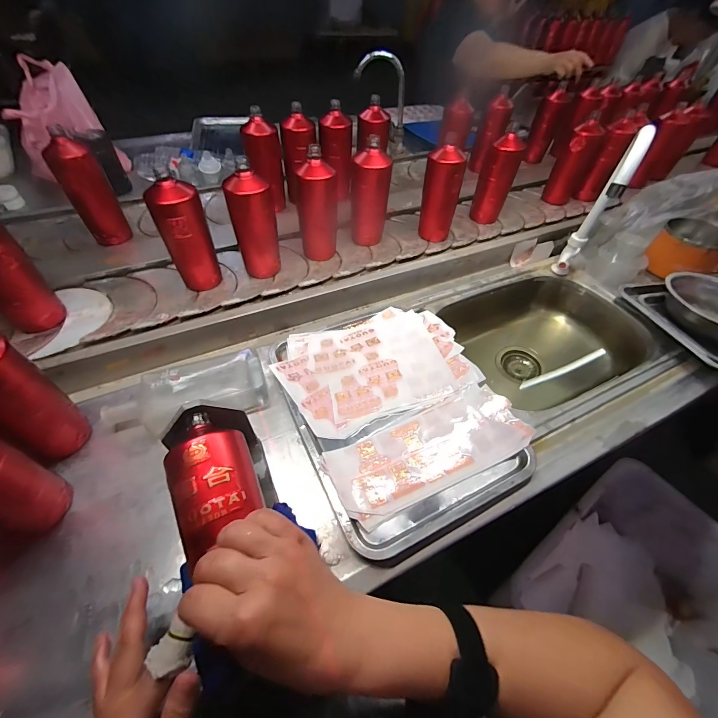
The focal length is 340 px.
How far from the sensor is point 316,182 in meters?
0.621

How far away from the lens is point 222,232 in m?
0.877

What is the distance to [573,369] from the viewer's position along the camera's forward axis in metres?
0.752

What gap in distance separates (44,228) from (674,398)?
4.226 feet

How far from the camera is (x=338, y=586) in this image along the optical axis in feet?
0.757

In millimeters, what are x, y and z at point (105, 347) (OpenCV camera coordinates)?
(-389, -18, 515)

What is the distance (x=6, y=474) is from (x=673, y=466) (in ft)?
5.706

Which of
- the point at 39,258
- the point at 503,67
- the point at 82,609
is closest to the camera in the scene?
the point at 82,609

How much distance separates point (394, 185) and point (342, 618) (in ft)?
3.427

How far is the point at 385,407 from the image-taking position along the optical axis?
0.522 m

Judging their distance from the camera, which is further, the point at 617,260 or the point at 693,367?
the point at 617,260

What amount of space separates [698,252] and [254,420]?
96.1cm

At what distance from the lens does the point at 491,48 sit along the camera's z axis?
1.244 metres

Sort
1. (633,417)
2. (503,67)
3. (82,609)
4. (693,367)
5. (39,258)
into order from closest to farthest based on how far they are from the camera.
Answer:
1. (82,609)
2. (633,417)
3. (693,367)
4. (39,258)
5. (503,67)

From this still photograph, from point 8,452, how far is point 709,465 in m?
1.747

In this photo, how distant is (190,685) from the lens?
0.824 ft

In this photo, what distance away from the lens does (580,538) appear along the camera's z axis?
97.4 centimetres

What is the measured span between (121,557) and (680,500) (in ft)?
4.003

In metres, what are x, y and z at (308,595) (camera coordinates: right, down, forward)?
(-0.033, 0.152, 0.216)

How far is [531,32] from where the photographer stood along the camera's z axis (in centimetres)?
163.2

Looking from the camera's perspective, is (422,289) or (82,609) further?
(422,289)

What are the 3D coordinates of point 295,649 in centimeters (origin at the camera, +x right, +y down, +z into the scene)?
(-3.8, 17.5, 20.2)
